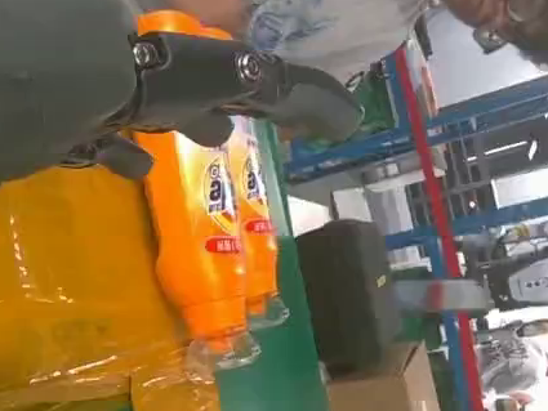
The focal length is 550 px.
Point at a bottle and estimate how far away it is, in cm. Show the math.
Location: (187, 183)
Edges: (158, 254), (240, 241)
Size in pixels = sqrt((240 - 158)^2 + (254 - 241)^2) = 83 px
Actual size ≈ 6.8 cm
Depth = focal length * actual size / size in pixels = 550 * 6.8 / 83 = 45.1 cm
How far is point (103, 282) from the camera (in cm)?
40.6
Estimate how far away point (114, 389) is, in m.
0.40
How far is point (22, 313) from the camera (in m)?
0.33
